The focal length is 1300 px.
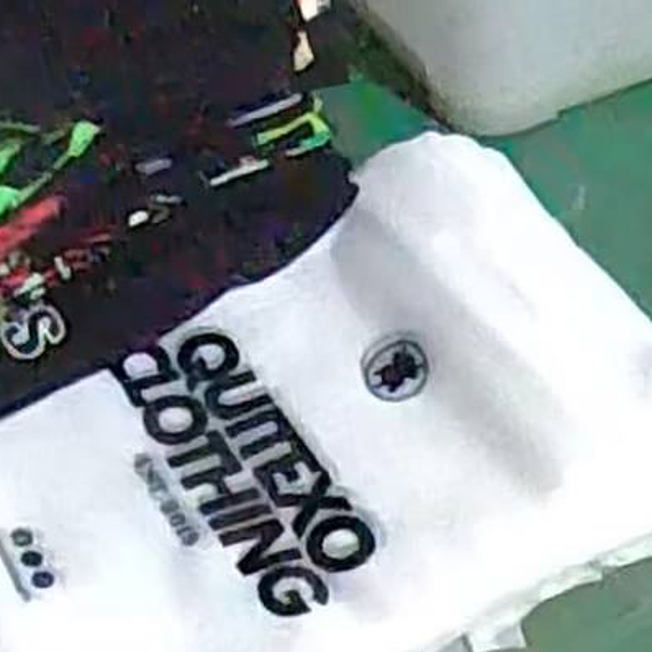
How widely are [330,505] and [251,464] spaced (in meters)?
0.050

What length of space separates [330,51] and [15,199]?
0.216m

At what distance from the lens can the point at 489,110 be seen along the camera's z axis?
1.086 meters

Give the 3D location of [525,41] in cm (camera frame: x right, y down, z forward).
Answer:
(15.9, -22.7, 102.7)

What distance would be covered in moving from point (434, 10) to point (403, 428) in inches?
17.82

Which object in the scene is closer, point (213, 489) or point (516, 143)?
point (213, 489)

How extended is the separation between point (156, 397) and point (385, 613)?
7.27 inches

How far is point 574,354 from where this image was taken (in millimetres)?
681

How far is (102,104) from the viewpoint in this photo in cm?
71.9

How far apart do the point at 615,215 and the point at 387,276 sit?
0.170m

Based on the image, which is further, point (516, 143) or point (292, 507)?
point (516, 143)

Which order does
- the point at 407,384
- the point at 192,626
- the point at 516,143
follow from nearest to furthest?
the point at 192,626
the point at 407,384
the point at 516,143

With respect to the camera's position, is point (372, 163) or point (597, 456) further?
point (372, 163)

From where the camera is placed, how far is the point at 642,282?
2.575ft

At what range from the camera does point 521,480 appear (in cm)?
64.8

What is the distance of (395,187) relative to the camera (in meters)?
0.776

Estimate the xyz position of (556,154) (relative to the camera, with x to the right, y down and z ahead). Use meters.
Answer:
(0.154, -0.115, 0.863)

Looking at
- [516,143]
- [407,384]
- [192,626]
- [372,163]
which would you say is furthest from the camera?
[516,143]

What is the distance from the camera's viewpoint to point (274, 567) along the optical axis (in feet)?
2.115

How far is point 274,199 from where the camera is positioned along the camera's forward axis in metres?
0.780

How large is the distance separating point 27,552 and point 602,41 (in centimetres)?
62.8

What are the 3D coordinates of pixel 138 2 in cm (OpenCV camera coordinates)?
(-10.7, -18.5, 73.8)

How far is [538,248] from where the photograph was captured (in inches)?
28.61
